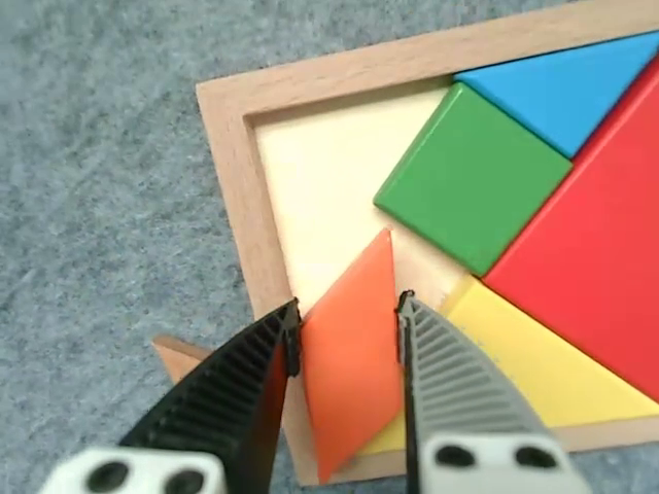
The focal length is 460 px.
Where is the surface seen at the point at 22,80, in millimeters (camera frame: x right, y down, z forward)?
(-82, -45, 125)

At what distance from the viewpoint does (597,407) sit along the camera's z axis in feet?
0.426

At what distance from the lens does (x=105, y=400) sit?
0.151 metres

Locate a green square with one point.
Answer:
[474,175]

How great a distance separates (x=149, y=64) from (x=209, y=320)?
0.073 meters

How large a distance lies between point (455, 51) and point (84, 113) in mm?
98

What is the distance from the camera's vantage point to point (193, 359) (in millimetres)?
135

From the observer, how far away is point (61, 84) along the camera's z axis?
0.409ft

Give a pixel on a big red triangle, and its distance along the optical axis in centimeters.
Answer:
[587, 278], 12.0 centimeters

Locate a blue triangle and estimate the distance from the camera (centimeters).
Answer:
[565, 89], 10.9 centimeters

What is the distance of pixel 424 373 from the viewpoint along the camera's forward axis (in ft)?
0.313

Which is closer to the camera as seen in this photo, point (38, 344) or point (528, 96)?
point (528, 96)

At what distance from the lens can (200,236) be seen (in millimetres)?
134

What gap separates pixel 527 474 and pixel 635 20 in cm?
10.1

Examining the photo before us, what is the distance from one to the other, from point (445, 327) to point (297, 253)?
45 millimetres

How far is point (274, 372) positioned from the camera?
10.4cm

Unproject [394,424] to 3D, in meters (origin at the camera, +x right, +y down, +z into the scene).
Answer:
(0.019, 0.051, 0.136)

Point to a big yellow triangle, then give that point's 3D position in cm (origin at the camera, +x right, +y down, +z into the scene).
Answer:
(546, 371), at (6.0, 3.4, 12.8)

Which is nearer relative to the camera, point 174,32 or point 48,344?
point 174,32

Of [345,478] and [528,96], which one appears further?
[345,478]

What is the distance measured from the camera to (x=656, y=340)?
0.407ft

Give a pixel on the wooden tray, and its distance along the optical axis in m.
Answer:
[233, 175], 0.119 m
